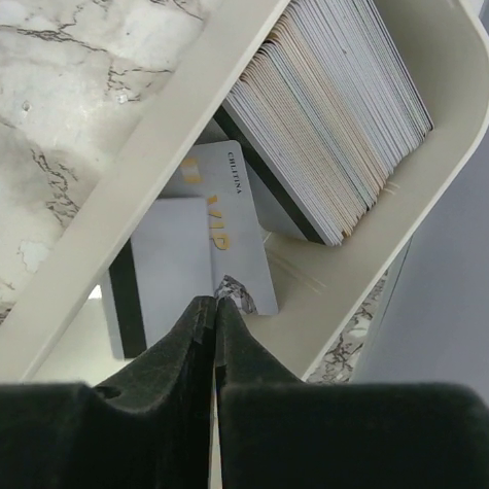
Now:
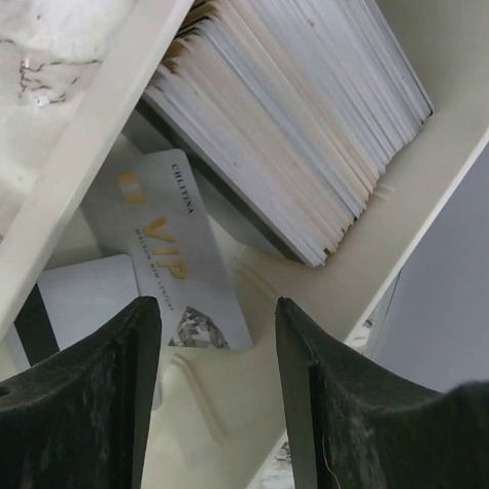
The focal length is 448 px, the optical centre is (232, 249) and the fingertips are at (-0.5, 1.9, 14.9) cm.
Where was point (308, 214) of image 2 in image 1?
[332, 201]
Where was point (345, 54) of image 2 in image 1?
[368, 77]
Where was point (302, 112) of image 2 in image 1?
[333, 119]
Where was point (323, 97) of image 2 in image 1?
[350, 109]
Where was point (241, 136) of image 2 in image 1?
[286, 133]
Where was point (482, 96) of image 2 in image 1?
[470, 119]
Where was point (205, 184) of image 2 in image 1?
[250, 171]
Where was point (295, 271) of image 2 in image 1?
[315, 249]
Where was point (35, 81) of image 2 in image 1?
[119, 83]
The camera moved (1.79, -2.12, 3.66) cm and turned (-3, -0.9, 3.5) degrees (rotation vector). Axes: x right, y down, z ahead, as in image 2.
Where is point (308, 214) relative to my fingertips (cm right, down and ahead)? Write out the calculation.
In image 1: (332, 201)
Lens distortion: small
With the camera's turn undone = (332, 201) rotated by (3, 0.9, -3.5) degrees = (336, 171)
Disparity in y = 171 - 214 = -43 px
Pixels from centre = 171 - 249 = -78 px
Depth = (focal length * move down - pixels from centre * move ahead) / disparity = (448 * (-2.12) - (-78) * 3.66) / (-43) = (-949.76 - (-285.48)) / (-43) = -664.28 / (-43) = 15.4 cm
Right of the camera = (x - centre x) * depth / focal length = (308 - 232) * 15.4 / 448 = 2.6 cm
Down from the camera = (y - centre y) * depth / focal length = (214 - 249) * 15.4 / 448 = -1.2 cm
Offset = (right, down, depth) - fingertips = (2.6, -1.2, 15.4) - (-0.5, 1.9, 14.9) = (3.1, -3.1, 0.5) cm
If I closed now, would that point be between the fingertips? no
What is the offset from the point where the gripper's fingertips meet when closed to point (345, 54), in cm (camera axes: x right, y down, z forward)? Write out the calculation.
In image 1: (368, 77)
Lens distortion: small
With the camera's turn undone = (368, 77) rotated by (3, 0.9, -3.5) degrees = (367, 40)
Disparity in x = 367 - 345 = 22 px
Pixels from centre = 367 - 232 = 135 px
Depth = (focal length * move right - pixels from centre * move ahead) / disparity = (448 * 1.79 - 135 * 3.66) / 22 = (801.92 - 494.1) / 22 = 307.82 / 22 = 14.0 cm
Right of the camera = (x - centre x) * depth / focal length = (345 - 232) * 14.0 / 448 = 3.5 cm
Down from the camera = (y - centre y) * depth / focal length = (54 - 249) * 14.0 / 448 = -6.1 cm
Offset = (right, down, depth) - fingertips = (3.5, -6.1, 14.0) - (-0.5, 1.9, 14.9) = (4.0, -8.0, -0.9) cm
If I closed now, would that point be between the fingertips? no
